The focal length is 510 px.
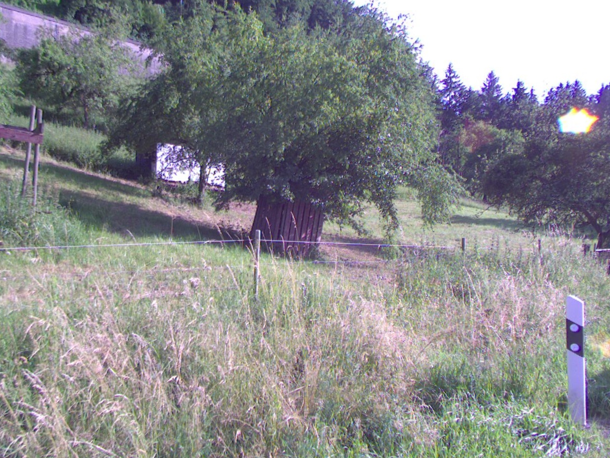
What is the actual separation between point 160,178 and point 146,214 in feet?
26.4

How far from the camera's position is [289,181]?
1199cm

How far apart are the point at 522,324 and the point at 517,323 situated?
43 cm

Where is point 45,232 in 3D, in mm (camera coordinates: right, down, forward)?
(-4024, 48, 7484)

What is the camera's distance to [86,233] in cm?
783

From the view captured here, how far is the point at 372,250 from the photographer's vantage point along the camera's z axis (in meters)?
18.1

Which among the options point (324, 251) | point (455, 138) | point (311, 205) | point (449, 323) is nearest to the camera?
point (449, 323)

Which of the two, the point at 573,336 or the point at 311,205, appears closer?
the point at 573,336

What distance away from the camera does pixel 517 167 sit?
22954 mm

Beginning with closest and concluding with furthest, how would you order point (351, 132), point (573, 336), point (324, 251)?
point (573, 336) → point (351, 132) → point (324, 251)

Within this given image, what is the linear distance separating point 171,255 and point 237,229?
8.09m

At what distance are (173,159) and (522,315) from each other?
15785 millimetres

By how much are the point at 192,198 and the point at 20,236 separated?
12696 mm

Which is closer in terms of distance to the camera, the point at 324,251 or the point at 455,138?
the point at 324,251

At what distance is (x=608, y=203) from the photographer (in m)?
21.0

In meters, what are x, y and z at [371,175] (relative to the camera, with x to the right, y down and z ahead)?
(1.56, -1.24, 12.63)

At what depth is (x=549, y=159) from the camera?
23226mm

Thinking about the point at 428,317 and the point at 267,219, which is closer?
the point at 428,317

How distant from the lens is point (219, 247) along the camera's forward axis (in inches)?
427

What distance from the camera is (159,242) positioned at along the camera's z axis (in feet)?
31.0

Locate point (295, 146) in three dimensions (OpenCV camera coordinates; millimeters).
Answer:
(-234, -1844, 12061)

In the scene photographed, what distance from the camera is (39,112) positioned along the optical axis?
23.2 ft

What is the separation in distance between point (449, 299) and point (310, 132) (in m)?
5.62
